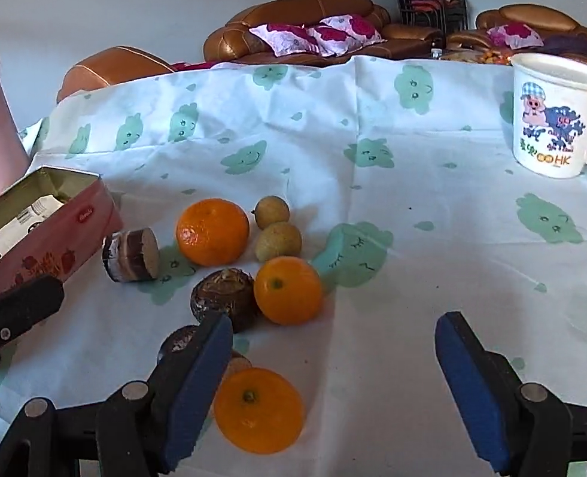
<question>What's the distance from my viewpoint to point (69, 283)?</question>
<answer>~9.5 inches</answer>
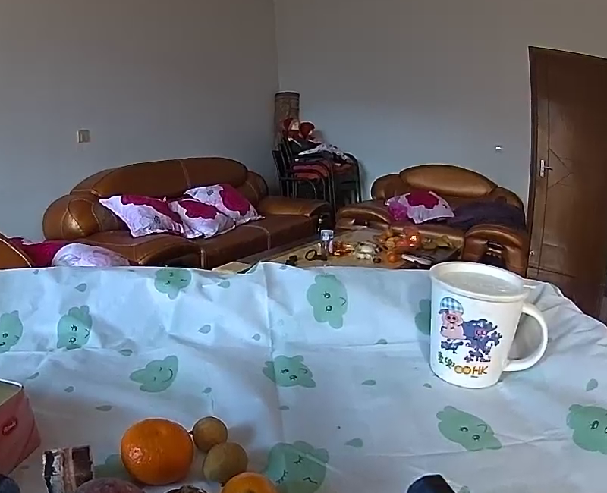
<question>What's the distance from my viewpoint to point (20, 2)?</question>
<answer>~90.0 inches</answer>
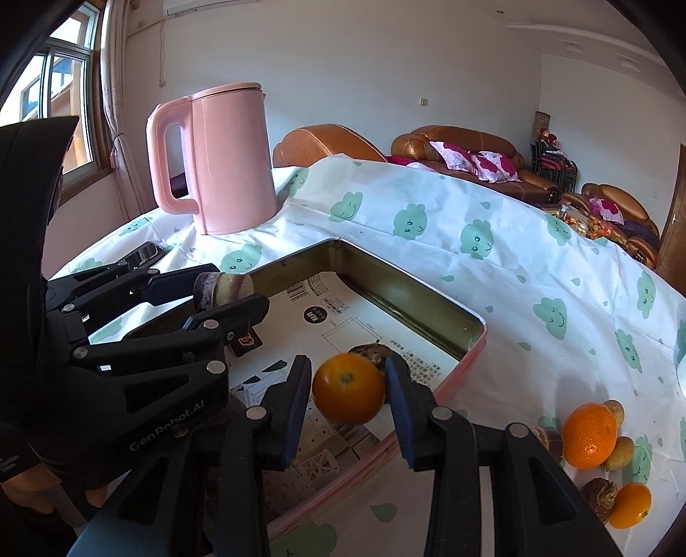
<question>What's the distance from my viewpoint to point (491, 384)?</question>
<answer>~6.2 inches</answer>
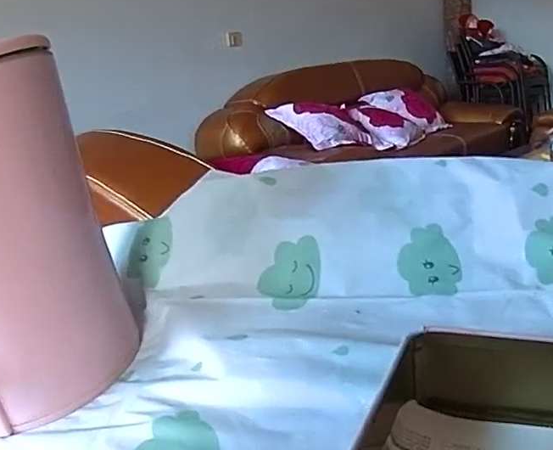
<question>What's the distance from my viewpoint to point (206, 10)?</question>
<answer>~106.7 inches</answer>
